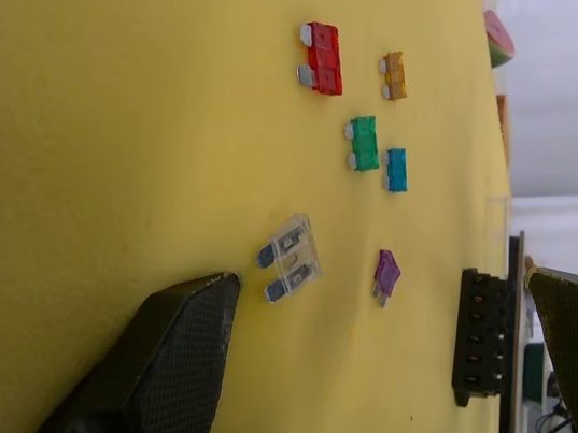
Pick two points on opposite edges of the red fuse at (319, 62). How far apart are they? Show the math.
True size ≈ 2.0 cm
Edge pixels: (319, 23), (319, 91)
Apparent size = 91 - 23 = 68 px
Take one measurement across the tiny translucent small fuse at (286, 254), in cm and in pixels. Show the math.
True size ≈ 1.7 cm
Edge pixels: (280, 227), (295, 291)
Apparent size = √((295 - 280)² + (291 - 227)²) = 66 px
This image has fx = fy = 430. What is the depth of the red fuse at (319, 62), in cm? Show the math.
Distance = focal length × true size / apparent size = 430 × 2.0 / 68 = 12.6 cm
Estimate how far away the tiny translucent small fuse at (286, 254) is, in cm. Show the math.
Distance = focal length × true size / apparent size = 430 × 1.7 / 66 = 11.1 cm
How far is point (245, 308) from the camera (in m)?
0.10
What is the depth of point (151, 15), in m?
0.08
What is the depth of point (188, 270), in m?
0.09
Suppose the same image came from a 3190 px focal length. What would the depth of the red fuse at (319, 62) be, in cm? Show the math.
Distance = focal length × true size / apparent size = 3190 × 2.0 / 68 = 93.8 cm
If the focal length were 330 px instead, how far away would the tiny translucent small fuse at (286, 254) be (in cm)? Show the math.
Distance = focal length × true size / apparent size = 330 × 1.7 / 66 = 8.5 cm
